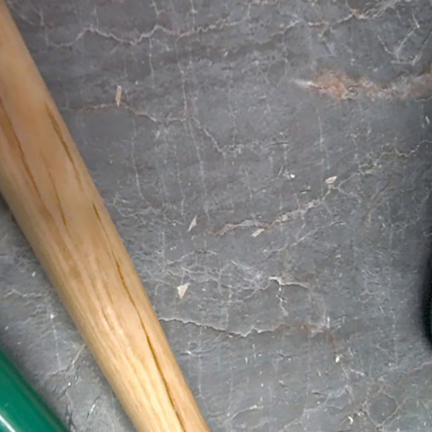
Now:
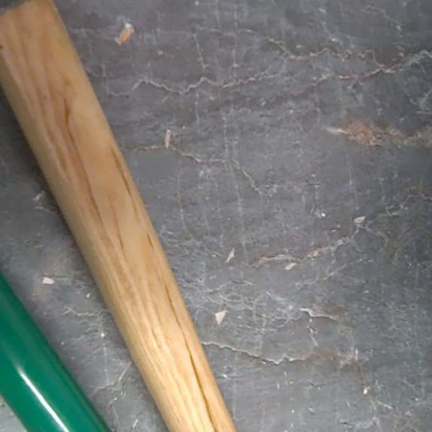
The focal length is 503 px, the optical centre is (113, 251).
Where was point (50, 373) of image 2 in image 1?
out of view
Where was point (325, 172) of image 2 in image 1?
[294, 130]
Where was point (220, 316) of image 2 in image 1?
[182, 290]
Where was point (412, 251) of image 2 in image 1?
[386, 211]
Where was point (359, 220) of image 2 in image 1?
[331, 180]
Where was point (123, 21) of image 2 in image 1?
out of view
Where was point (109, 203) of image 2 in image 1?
[47, 171]
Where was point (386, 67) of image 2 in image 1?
[359, 13]
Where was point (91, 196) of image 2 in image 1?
[24, 163]
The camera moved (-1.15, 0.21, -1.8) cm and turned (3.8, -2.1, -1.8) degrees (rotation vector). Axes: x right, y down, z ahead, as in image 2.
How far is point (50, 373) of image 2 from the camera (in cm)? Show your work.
Match in image 1: out of view, so can't triangulate
Depth by eye ≈ 15.6 cm
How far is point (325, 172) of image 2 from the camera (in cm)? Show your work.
Match in image 1: (294, 130)
Lens distortion: small, but non-square pixels can throw off triangulation
Depth by eye ≈ 23.3 cm
